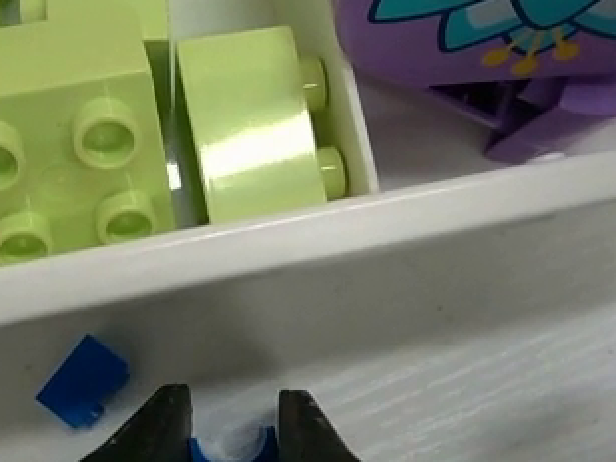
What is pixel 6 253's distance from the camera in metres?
0.116

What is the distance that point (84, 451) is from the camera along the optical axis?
14.7 centimetres

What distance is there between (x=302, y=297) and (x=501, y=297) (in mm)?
43

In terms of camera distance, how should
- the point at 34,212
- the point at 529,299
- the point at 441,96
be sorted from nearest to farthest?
1. the point at 34,212
2. the point at 441,96
3. the point at 529,299

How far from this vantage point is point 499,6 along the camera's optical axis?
4.50 inches

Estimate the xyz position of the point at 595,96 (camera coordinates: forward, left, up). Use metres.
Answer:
(0.136, -0.048, 0.022)

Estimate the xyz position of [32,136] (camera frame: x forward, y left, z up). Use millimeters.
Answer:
(107, 38, 13)

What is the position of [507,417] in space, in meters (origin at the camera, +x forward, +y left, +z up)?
(0.162, -0.042, -0.039)

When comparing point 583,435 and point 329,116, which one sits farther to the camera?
point 583,435

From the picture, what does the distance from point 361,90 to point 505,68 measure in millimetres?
43

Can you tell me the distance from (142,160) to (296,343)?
0.058m

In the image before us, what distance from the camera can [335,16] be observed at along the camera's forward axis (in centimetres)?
11.3

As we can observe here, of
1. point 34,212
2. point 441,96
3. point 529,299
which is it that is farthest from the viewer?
point 529,299

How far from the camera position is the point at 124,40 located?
0.112 m

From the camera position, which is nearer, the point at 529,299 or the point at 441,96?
the point at 441,96

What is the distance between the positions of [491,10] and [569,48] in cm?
1.8

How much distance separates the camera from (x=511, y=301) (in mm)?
167

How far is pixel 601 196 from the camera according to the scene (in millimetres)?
104

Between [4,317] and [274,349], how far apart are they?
7.4 centimetres

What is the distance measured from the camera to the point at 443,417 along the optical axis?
0.523 ft

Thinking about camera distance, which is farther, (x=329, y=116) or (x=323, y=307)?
(x=323, y=307)

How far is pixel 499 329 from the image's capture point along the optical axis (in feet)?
0.541
